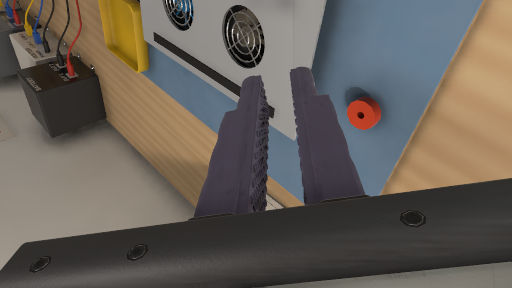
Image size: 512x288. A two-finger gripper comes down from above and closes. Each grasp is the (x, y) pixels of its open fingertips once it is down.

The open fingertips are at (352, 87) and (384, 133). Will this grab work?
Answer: Yes

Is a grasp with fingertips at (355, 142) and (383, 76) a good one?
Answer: Yes

